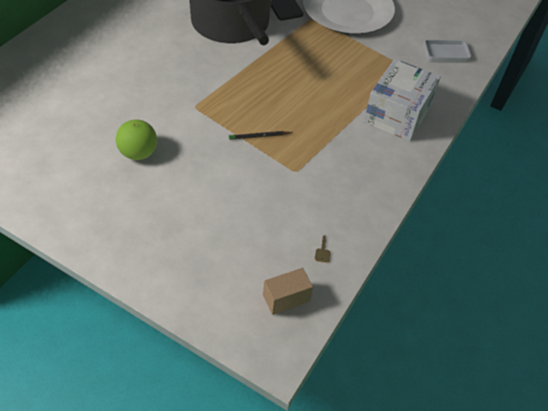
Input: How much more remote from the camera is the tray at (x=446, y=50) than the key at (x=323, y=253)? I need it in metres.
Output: 0.38 m
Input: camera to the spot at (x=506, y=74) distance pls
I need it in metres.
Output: 2.39 m
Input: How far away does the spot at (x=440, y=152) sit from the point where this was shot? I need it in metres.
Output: 1.37 m
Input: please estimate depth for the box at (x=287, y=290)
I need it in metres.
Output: 1.09 m
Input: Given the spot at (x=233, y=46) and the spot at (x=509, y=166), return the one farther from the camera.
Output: the spot at (x=509, y=166)
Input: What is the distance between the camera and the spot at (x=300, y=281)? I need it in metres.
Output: 1.10 m
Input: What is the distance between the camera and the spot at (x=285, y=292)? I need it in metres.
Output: 1.09 m
